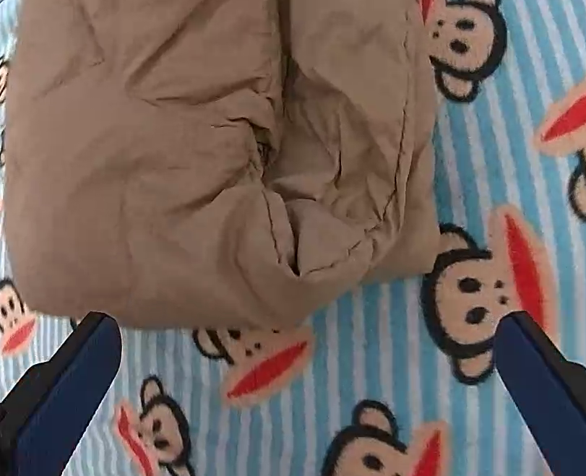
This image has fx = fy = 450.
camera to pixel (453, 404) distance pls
210 mm.
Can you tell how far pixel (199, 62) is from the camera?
196 mm.
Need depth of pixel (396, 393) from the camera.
223 mm.
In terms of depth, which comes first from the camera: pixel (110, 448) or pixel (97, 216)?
Pixel (97, 216).
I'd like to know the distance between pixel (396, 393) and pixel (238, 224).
129 mm.
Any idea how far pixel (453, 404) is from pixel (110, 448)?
251 mm.
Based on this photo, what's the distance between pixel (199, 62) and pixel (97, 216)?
87 mm.
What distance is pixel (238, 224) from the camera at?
166 mm.
